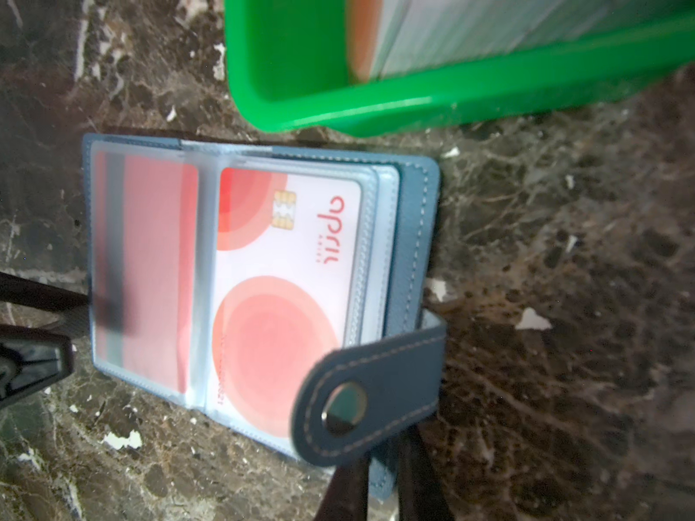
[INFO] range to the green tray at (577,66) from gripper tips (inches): 4
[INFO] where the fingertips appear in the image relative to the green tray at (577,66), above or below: below
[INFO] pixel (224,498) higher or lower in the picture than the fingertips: lower
